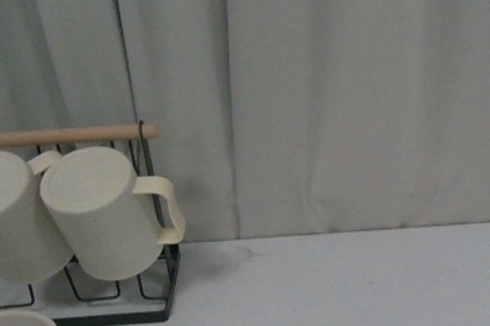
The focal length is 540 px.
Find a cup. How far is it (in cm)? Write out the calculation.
Pixel: (92, 192)
Opposite edges: (81, 149), (150, 264)
Apparent size = sqrt((150 - 81)^2 + (264 - 149)^2) = 134 px
Real size: about 11.6 cm
Depth = focal length * real size / apparent size = 540 * 11.6 / 134 = 46.7 cm
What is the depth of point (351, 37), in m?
0.517
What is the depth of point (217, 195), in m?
0.612
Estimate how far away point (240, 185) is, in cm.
60.6
